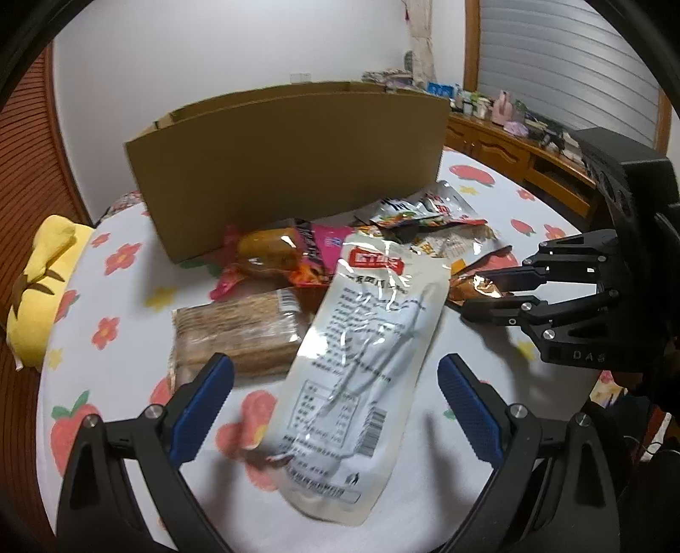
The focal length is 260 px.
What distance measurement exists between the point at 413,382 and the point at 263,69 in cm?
214.0

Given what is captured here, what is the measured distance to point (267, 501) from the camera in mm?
91

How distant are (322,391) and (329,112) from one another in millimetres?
197

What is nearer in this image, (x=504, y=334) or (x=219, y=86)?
(x=504, y=334)

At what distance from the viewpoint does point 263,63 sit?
1.36m

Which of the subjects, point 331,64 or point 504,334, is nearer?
point 504,334

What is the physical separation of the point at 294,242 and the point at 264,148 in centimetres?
8.0

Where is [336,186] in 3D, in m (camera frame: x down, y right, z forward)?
(-0.090, -0.001, 0.234)

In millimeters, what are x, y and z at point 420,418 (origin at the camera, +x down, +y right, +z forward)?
(74, 45, 123)

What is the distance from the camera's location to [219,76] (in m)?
1.29

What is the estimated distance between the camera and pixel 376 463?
9.9 cm

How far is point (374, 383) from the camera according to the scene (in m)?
0.12

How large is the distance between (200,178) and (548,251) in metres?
0.28

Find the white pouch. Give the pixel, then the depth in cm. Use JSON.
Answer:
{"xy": [365, 361], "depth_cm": 12.2}

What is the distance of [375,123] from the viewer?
0.656 feet

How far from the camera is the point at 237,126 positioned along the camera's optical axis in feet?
0.51

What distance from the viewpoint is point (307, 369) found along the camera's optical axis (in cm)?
12.5
